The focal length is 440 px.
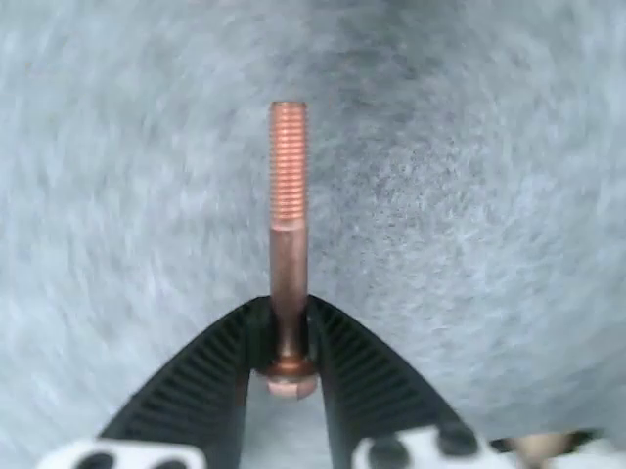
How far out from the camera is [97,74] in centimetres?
19.3

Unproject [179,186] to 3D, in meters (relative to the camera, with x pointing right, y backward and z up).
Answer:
(-0.062, -0.209, 0.023)

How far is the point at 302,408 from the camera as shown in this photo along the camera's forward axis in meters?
0.25

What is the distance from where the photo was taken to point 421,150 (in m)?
0.21

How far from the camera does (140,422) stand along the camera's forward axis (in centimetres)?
8.3

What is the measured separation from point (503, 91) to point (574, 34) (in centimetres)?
3.9

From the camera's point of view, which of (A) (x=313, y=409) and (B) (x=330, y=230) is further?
(A) (x=313, y=409)

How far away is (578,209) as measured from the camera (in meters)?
0.23

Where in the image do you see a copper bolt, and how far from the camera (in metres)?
(290, 195), 0.118 metres

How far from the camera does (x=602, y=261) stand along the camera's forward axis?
9.30 inches

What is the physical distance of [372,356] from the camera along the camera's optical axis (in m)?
0.10

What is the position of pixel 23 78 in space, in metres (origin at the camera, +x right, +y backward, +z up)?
(-0.124, -0.191, 0.068)

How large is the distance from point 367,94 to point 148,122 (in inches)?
3.94

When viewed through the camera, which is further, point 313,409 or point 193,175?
point 313,409

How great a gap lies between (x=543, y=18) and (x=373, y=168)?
0.10 metres

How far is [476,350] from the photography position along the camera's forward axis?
9.79 inches

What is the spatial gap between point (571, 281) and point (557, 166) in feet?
0.21

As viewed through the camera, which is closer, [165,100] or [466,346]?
[165,100]
